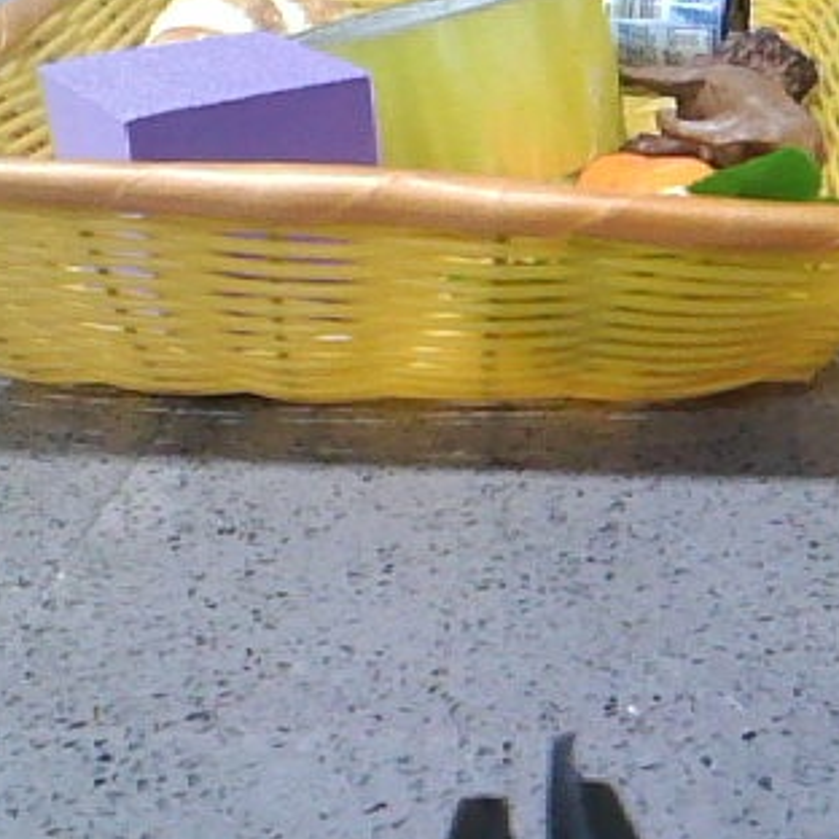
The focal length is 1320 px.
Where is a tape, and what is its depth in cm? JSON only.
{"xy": [485, 79], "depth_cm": 36.5}
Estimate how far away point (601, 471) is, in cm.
29.6
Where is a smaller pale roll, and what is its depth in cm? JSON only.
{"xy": [216, 9], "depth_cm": 44.2}
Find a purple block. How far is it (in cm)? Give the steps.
Pixel: (205, 106)
Opposite edges: (46, 94), (371, 100)
Apparent size = sqrt((371 - 46)^2 + (100 - 94)^2) = 325 px
True size ≈ 7.8 cm
Depth = focal length * true size / apparent size = 1320 * 7.8 / 325 = 31.7 cm
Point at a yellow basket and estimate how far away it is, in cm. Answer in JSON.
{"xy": [367, 294], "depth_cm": 27.8}
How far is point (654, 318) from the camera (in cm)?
28.0
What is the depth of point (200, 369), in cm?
30.5
